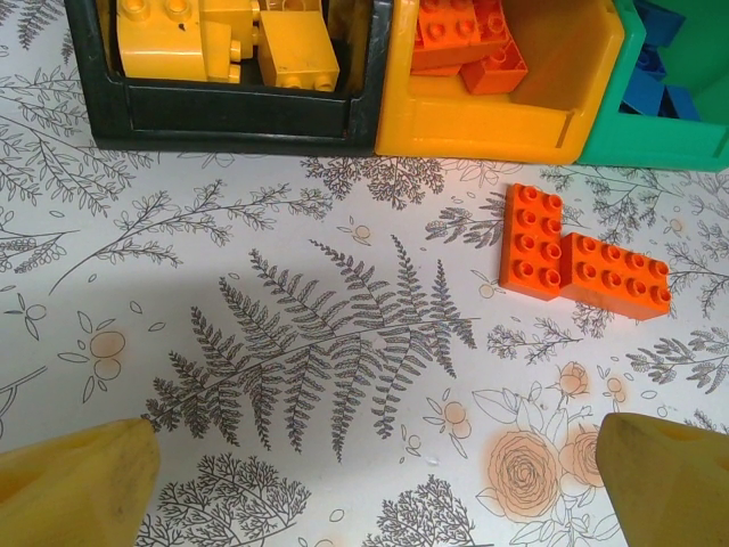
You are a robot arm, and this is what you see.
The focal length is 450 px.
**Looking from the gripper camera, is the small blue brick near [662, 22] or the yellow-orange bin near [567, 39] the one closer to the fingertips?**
The yellow-orange bin

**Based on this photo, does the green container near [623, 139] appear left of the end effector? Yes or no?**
No

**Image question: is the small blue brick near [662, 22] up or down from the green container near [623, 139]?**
Up

